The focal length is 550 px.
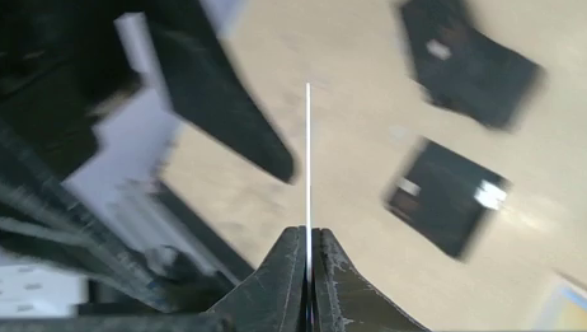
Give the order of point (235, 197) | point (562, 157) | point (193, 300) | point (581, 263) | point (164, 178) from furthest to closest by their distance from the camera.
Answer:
point (164, 178) > point (235, 197) > point (193, 300) > point (562, 157) > point (581, 263)

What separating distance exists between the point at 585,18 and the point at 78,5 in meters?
0.347

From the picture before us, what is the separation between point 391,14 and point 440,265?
248 mm

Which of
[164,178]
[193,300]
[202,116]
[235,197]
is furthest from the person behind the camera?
[164,178]

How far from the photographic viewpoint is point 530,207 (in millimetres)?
377

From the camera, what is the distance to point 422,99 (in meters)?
0.472

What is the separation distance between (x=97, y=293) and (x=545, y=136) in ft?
1.216

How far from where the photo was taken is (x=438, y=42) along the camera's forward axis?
0.448 metres

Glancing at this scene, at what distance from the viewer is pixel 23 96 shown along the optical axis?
0.203 m

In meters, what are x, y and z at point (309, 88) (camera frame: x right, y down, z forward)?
(0.017, -0.081, 0.578)

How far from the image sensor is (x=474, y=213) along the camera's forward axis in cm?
40.5

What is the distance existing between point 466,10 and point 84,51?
1.089ft

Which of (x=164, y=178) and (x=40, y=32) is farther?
(x=164, y=178)

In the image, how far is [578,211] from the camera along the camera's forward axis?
1.158ft

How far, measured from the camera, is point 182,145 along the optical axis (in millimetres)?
734

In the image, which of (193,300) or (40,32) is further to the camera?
(193,300)

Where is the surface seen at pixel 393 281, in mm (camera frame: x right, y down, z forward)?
(80, 92, 441)

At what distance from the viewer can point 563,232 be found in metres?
0.357

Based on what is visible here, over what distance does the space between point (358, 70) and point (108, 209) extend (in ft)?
1.467

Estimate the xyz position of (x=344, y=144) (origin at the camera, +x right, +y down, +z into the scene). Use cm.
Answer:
(4.9, -2.1, 52.2)

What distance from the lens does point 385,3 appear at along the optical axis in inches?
21.12

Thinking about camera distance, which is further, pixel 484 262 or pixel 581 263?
pixel 484 262

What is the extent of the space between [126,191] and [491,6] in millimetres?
552
